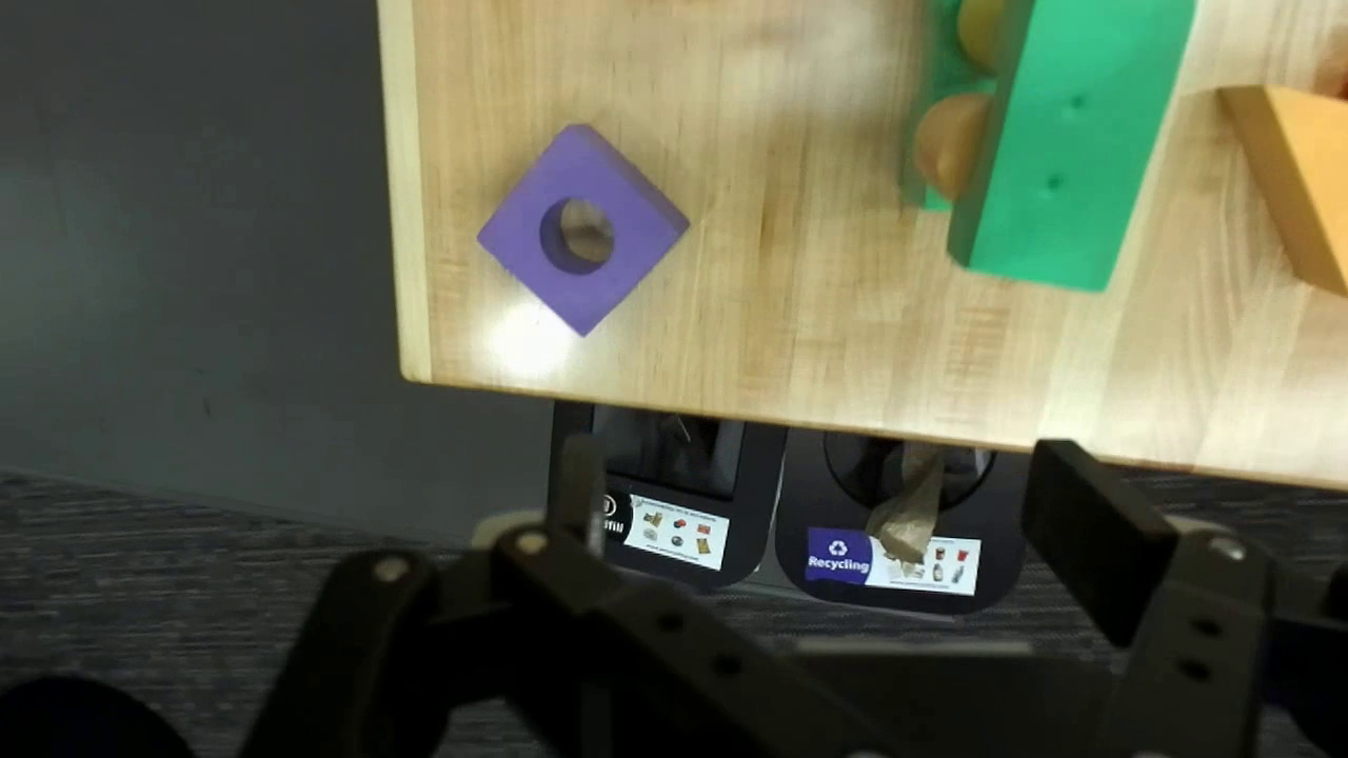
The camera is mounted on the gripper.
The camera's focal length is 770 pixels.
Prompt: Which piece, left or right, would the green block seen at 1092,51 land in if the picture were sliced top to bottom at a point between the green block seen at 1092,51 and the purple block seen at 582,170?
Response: right

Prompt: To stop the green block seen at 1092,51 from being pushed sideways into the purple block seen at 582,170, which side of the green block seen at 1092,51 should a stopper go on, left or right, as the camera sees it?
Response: left

